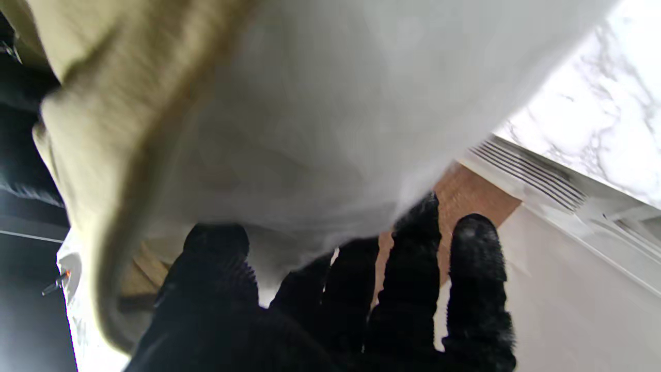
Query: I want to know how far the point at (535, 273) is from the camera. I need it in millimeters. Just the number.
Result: 392
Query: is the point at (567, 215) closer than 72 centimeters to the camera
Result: yep
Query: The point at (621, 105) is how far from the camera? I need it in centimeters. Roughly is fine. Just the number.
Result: 23
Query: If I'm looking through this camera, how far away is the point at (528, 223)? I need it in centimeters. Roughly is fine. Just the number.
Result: 41
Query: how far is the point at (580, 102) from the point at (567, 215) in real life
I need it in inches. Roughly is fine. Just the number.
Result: 8
